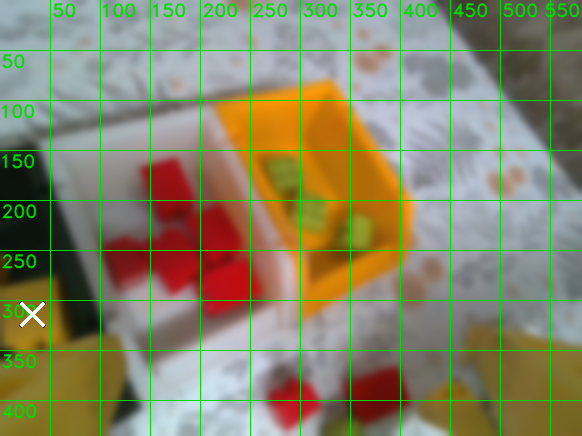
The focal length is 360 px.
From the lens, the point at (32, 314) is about 8.9 in away.
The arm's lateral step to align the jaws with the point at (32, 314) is 6.7 in to the left.
